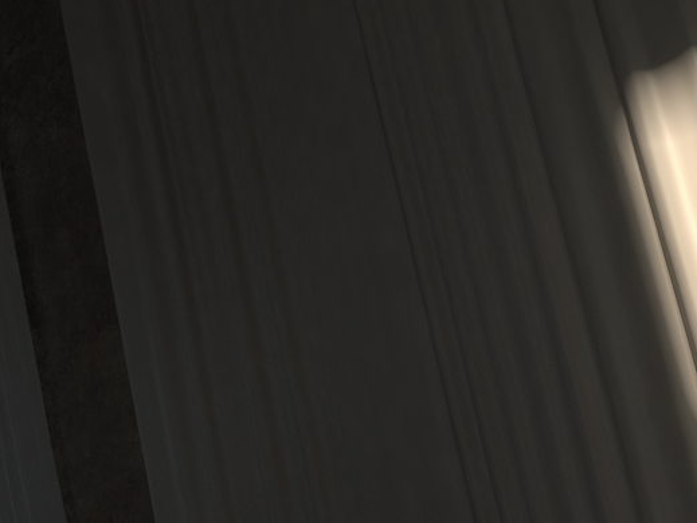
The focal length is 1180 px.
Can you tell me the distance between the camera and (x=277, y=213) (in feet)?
27.8

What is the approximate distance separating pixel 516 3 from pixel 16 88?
468 centimetres

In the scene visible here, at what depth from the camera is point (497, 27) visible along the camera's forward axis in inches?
307

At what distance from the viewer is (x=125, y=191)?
927 cm

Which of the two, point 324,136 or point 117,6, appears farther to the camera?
point 117,6

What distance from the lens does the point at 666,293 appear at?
6850 millimetres

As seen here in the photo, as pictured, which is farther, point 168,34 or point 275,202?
point 168,34

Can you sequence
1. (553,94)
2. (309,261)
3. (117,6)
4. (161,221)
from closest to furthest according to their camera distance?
1. (553,94)
2. (309,261)
3. (161,221)
4. (117,6)

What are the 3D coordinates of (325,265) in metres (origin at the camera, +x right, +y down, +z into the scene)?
(-0.15, 0.04, 8.14)

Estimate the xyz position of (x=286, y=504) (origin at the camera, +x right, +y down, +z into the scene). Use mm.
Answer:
(-428, 1648, 7953)

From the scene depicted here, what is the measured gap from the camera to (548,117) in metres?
7.39

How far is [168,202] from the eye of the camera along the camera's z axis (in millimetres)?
8972

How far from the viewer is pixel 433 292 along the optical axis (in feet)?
24.9

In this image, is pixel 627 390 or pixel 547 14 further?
pixel 547 14

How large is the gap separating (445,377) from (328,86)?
2247 mm

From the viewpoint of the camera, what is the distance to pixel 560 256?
727 centimetres

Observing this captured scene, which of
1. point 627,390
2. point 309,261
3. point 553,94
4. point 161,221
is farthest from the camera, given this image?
point 161,221

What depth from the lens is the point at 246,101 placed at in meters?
8.76

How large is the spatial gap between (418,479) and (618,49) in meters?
2.84

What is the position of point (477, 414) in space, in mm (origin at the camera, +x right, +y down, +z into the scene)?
(807, 948, 7340)

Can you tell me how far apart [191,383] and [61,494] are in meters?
1.64

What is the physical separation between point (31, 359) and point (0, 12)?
3.05m

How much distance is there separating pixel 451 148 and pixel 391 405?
1.67 metres
